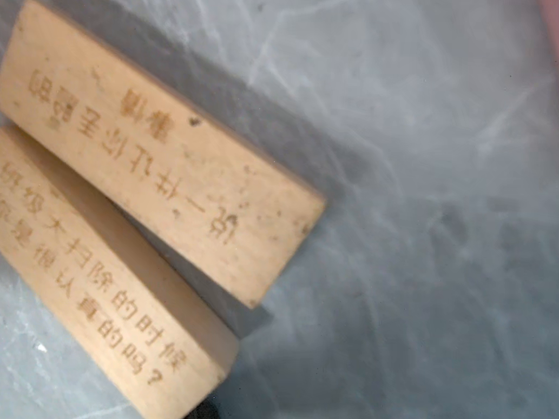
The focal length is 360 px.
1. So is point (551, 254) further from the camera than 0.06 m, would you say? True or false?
True.
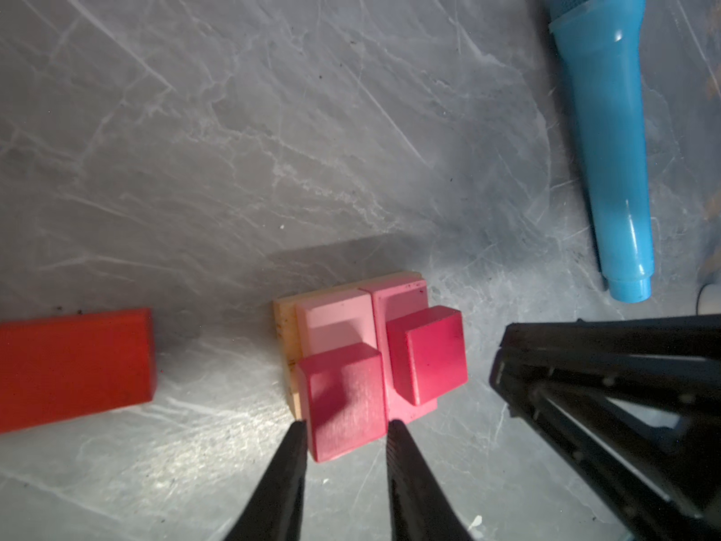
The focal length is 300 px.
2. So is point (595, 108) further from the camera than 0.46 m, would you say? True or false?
False.
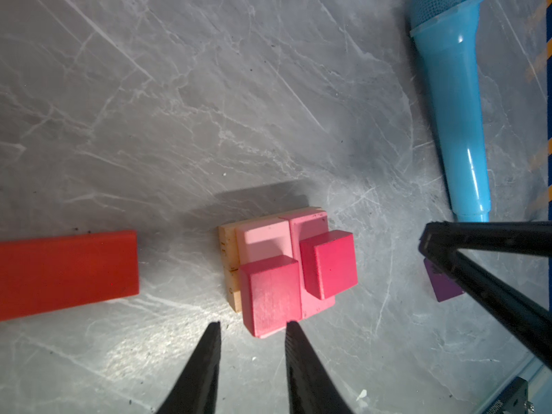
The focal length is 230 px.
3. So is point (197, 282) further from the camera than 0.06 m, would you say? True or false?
True.
